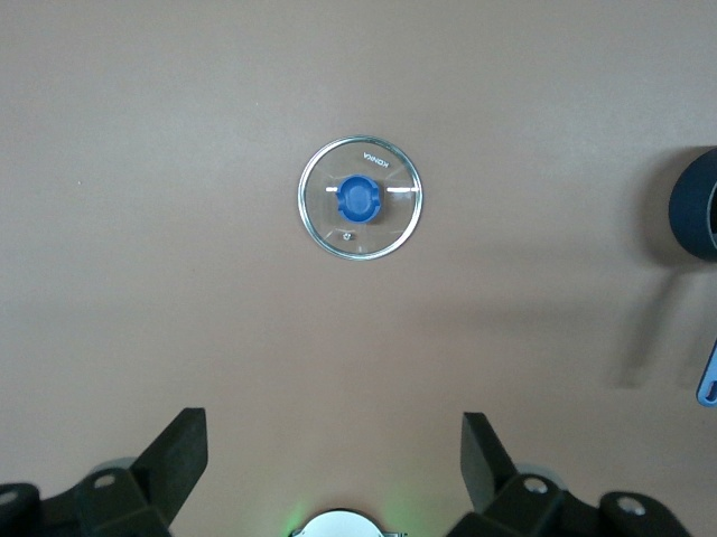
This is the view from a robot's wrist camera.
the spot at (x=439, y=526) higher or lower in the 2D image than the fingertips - lower
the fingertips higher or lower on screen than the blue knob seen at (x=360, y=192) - lower
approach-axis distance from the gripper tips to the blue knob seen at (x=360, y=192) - 398mm
